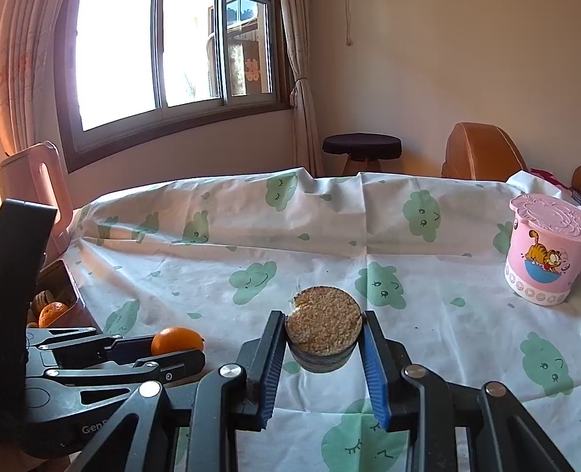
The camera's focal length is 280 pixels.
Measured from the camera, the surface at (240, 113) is 1.7 meters away.
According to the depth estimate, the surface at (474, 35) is 1.3 meters from the camera.
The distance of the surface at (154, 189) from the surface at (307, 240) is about 0.3 meters.
